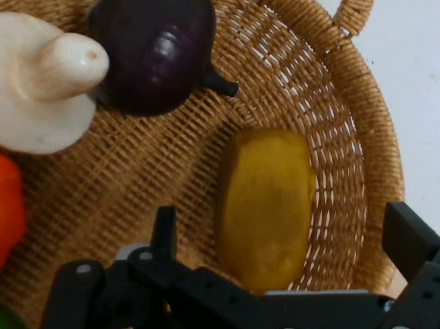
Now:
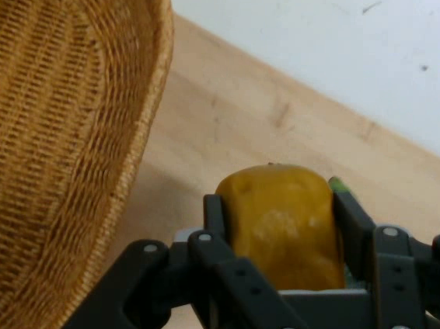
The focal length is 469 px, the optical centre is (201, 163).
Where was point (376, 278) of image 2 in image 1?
on the gripper
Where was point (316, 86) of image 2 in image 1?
out of view
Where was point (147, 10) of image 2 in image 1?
[360, 178]
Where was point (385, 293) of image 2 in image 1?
on the gripper
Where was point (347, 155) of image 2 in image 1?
out of view
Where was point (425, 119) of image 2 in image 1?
out of view
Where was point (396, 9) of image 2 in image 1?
out of view
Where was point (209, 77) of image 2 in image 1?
hidden
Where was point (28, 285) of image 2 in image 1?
out of view
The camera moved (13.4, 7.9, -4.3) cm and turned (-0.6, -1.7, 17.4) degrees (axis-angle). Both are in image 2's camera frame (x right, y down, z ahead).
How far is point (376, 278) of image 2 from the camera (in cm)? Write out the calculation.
In image 1: it moves with the camera, so can't triangulate
Estimated depth ≈ 11.5 cm
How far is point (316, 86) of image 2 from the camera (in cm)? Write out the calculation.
In image 1: out of view, so can't triangulate
Estimated depth ≈ 37.0 cm
